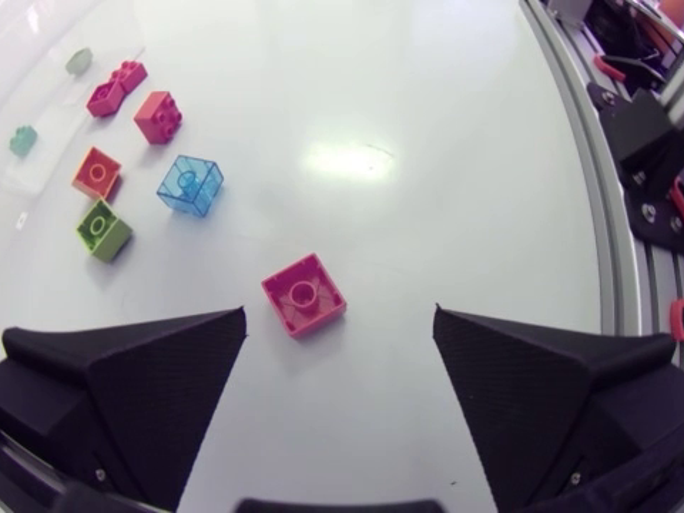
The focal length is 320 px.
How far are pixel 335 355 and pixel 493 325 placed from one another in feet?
0.353

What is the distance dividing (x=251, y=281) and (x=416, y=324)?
0.317 ft

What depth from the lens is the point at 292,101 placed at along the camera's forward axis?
0.234 meters

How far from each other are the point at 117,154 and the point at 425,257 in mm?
261

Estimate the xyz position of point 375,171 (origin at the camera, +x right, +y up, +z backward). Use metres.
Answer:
(0.022, 0.056, -0.208)

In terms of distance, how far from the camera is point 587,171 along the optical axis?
0.673ft

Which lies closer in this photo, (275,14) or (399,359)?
(399,359)

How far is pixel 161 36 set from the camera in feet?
0.959

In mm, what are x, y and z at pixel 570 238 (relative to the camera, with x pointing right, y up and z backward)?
(165, 10, -190)

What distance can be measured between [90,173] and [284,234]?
0.163 meters

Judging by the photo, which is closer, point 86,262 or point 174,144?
point 86,262

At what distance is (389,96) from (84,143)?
0.294 m

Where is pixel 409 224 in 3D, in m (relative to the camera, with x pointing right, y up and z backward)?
(0.041, 0.019, -0.194)

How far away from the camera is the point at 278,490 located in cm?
13.9

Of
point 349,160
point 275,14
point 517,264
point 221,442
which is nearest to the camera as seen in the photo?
point 221,442

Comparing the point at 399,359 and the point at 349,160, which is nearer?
the point at 399,359

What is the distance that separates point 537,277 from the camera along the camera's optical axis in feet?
0.594

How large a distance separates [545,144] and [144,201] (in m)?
0.321

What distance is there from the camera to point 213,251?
0.619ft

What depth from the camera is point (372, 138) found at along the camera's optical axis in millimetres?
219

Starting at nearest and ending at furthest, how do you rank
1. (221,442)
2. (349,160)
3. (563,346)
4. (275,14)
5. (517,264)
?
(563,346) < (221,442) < (517,264) < (349,160) < (275,14)

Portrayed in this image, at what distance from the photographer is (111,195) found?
0.674ft

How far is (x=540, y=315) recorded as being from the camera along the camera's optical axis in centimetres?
17.2
